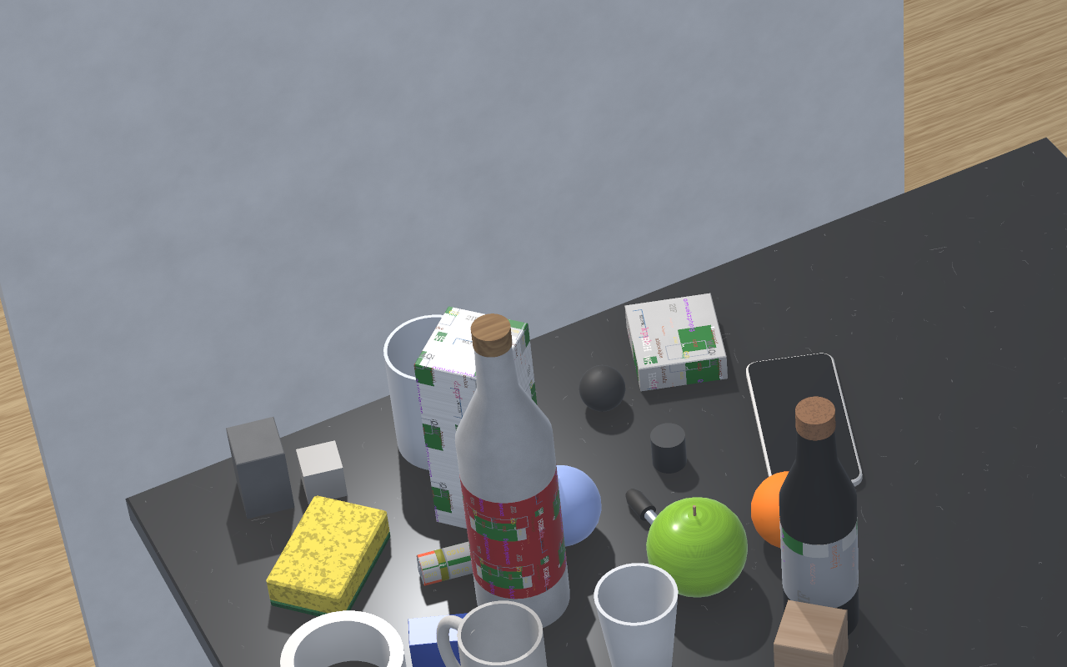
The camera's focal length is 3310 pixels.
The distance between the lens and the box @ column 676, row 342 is 2.85 m.
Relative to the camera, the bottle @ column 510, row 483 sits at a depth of 2.54 m.
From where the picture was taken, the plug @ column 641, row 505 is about 2.73 m away.
